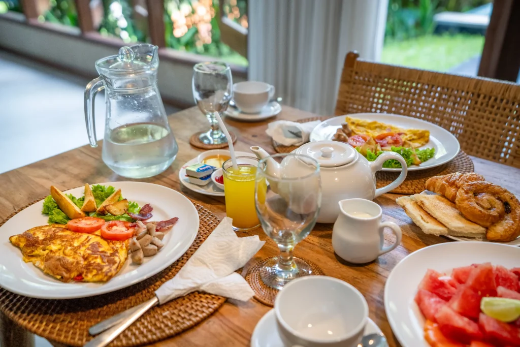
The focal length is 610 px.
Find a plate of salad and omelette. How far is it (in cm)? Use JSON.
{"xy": [403, 125], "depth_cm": 121.5}
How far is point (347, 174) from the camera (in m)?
0.884
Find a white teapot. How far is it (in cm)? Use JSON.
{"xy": [339, 174], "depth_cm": 88.3}
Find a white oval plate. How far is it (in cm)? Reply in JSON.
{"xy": [403, 122], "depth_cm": 122.6}
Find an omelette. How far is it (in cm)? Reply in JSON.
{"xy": [71, 253], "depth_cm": 81.4}
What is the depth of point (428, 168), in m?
1.066
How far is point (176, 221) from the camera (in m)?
0.896
